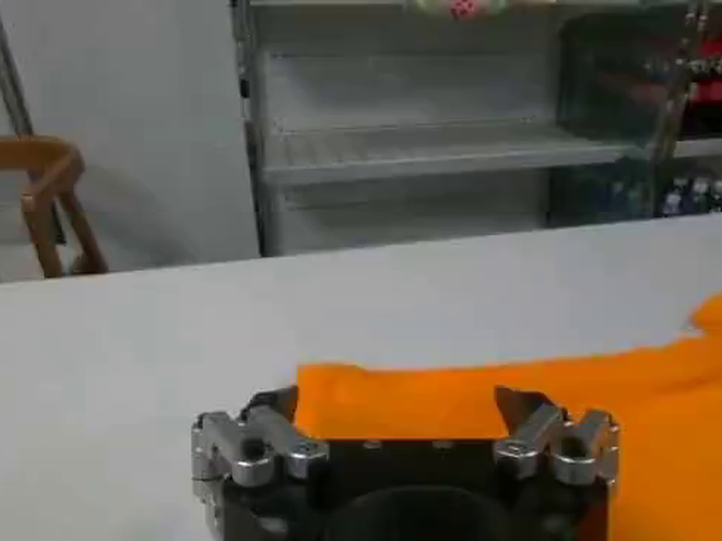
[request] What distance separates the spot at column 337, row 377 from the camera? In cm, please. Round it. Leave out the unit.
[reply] 32
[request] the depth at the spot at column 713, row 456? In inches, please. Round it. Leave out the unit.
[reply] 10
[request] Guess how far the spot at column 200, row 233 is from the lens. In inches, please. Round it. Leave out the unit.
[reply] 66
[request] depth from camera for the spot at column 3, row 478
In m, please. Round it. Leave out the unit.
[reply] 0.26
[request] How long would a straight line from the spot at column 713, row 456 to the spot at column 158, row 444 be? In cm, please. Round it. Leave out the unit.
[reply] 31
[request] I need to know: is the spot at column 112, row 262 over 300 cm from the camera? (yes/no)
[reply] No
